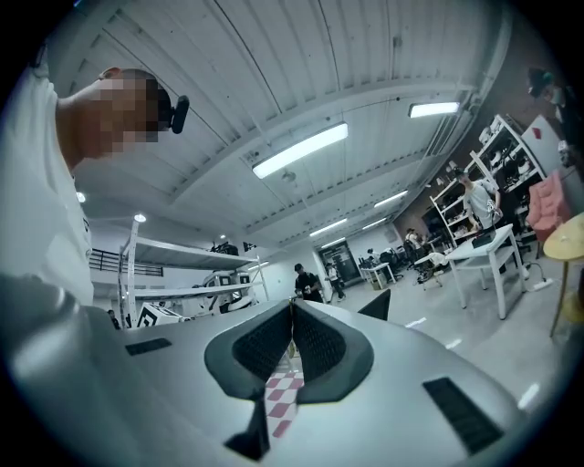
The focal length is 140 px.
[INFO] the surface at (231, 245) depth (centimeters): 211.1
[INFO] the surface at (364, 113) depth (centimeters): 144.1
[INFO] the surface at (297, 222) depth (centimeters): 394.8
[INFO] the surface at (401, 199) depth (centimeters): 432.7
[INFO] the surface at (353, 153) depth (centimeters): 216.1
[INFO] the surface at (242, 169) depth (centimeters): 182.9
